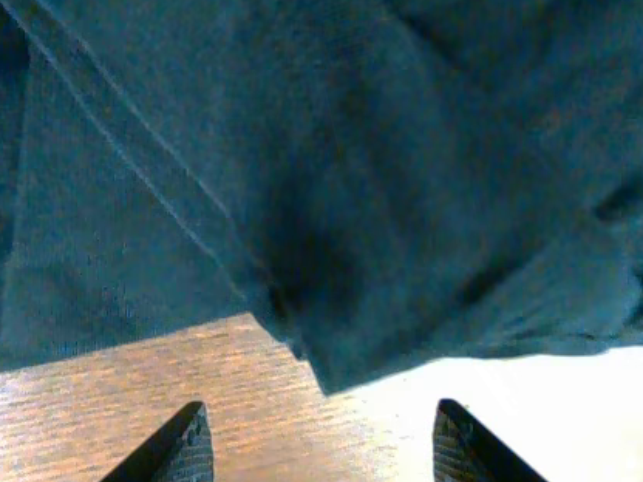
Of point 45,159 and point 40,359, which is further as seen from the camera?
point 40,359

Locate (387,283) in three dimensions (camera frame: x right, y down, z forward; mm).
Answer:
(13, 9, 102)

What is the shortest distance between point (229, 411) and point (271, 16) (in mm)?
95

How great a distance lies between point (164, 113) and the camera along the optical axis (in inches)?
3.11

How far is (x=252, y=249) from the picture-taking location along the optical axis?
0.315 feet

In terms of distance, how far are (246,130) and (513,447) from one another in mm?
152

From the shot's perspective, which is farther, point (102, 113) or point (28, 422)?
point (28, 422)

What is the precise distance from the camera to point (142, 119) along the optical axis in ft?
0.257

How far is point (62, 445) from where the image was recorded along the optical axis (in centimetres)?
11.9

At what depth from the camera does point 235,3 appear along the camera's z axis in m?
0.076

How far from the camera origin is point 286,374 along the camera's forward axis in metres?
0.128

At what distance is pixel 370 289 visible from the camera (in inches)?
4.03

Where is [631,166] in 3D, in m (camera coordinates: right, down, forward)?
(0.076, -0.018, 0.121)

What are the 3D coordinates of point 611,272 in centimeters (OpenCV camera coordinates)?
(6.6, 0.7, 11.3)

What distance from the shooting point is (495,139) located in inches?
3.93

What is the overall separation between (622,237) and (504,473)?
0.091 metres

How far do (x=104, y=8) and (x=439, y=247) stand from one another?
0.071 metres

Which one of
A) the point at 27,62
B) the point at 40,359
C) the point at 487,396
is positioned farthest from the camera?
the point at 487,396

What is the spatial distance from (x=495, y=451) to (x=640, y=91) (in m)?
0.090

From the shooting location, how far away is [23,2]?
7.0 centimetres

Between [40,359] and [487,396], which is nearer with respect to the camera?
[40,359]

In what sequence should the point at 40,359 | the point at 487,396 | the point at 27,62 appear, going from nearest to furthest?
the point at 27,62 → the point at 40,359 → the point at 487,396
